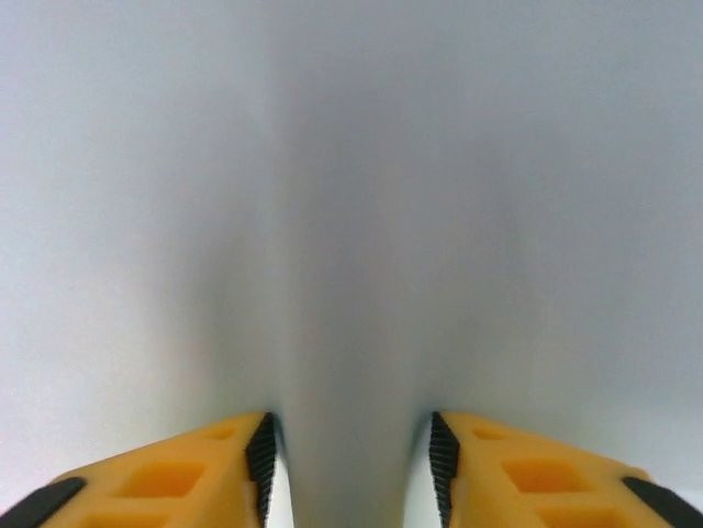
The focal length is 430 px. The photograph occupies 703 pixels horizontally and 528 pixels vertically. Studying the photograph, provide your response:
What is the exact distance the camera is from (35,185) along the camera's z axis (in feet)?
0.259

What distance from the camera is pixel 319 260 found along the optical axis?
0.082 metres

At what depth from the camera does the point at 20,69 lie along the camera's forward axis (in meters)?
0.072

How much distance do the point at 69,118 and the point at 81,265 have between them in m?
0.028

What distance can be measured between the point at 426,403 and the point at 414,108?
58mm

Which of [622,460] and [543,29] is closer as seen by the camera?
[543,29]

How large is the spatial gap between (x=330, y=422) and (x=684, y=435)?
7.2 centimetres

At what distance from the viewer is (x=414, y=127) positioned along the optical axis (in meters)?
0.073

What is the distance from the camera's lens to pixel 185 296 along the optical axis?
8.6 cm

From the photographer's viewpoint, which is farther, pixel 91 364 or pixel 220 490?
pixel 91 364

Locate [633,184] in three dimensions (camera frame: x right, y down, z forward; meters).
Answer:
(0.050, -0.015, 0.075)

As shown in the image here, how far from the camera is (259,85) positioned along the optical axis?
0.236 feet

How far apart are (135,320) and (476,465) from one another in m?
0.070

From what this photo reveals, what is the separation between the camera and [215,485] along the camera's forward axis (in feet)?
0.205

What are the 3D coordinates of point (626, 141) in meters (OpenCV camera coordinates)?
(0.047, -0.022, 0.073)

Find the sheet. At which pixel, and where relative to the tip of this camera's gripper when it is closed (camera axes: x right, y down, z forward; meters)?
(352, 220), offset (-0.001, -0.044, -0.014)

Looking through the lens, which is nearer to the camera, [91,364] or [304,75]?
[304,75]

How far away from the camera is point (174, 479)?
0.237 ft
